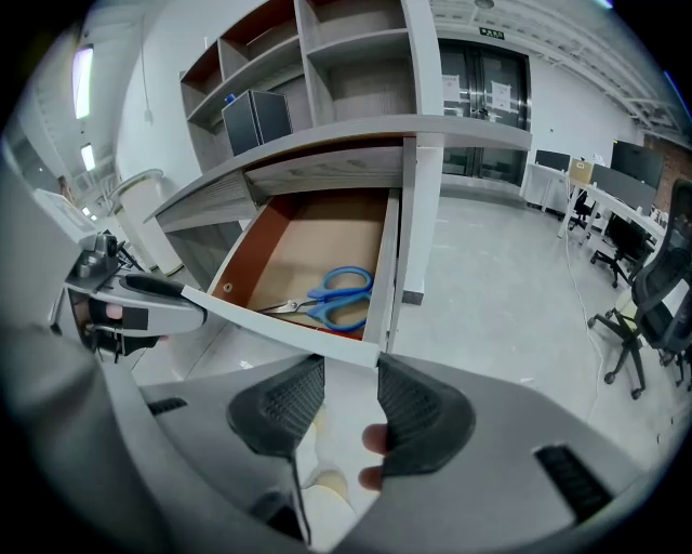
how far away is the scissors at (335,298) from the camera in this shot
Give it in inches. Roughly is fine. Return JSON.
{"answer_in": 7}

What depth would a depth sensor at the camera report for the surface at (273,175) in inches? Roughly is fine. Return JSON.
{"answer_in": 7}

Which is the more distant of the surface at (235,245) and the surface at (398,218)? Return JSON.
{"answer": "surface at (235,245)"}

Please compare the surface at (251,200) and the surface at (258,338) and say which is nearer to the camera. Return JSON.
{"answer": "surface at (251,200)"}

Tell me how far it is between the surface at (288,285) and the surface at (398,218). Give it in inches. Roughly is fine. Return JSON.
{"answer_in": 6}

Give the depth of the surface at (288,285) relative to the camera. Give it in inches. Roughly is fine. Return JSON.
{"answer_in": 8}

the depth at the surface at (305,167) in inches? Roughly is fine. Return JSON.
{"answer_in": 6}

